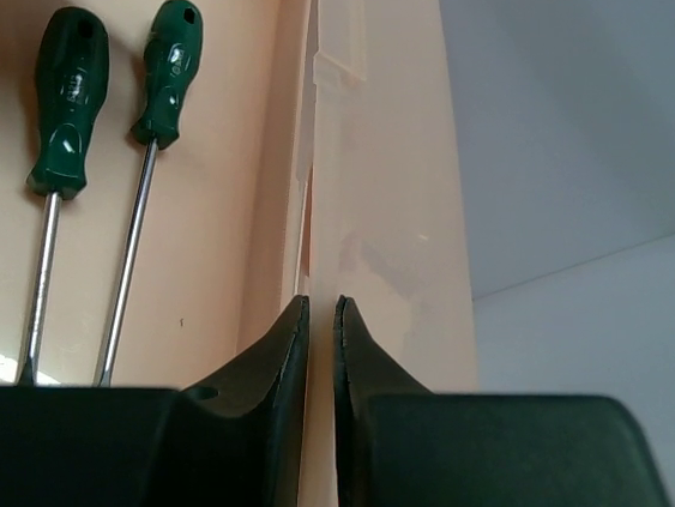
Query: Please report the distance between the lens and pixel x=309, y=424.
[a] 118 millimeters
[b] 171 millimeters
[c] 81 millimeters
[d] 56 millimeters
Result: a
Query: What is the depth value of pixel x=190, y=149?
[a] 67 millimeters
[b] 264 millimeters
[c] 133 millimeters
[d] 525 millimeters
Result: b
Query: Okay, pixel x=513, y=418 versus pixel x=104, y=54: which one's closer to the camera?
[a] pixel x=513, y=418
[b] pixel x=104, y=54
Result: a
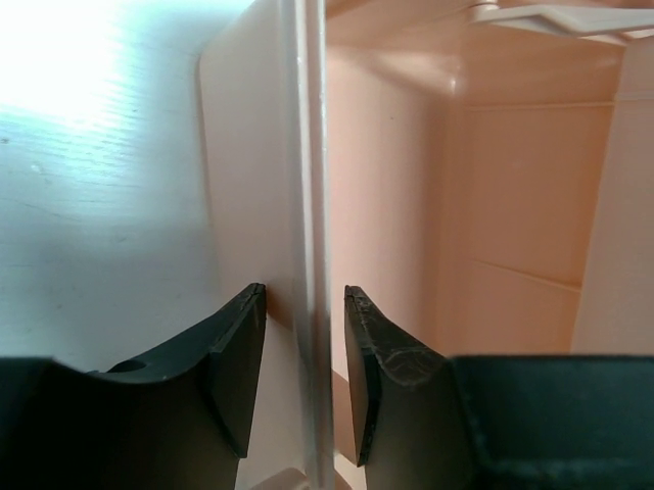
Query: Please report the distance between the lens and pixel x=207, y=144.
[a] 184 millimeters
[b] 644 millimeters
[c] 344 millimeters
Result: a
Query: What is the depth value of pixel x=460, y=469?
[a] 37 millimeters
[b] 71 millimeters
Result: a
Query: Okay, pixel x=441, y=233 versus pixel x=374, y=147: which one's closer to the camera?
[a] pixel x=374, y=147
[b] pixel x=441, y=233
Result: a
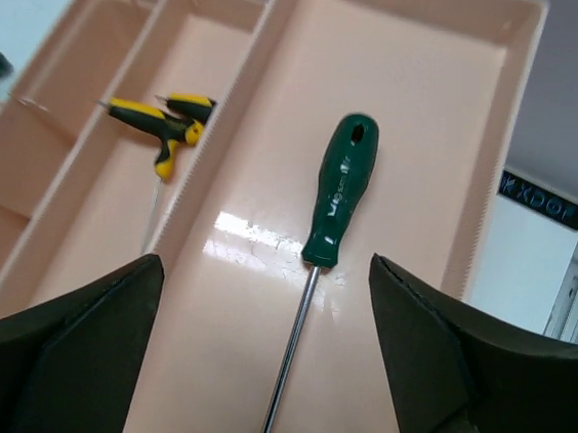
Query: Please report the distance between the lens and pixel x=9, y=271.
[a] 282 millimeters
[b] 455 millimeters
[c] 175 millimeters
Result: a
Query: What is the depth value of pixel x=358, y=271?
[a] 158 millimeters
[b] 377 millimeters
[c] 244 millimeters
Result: c
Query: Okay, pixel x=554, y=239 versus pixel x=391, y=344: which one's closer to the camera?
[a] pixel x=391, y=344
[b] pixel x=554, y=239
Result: a
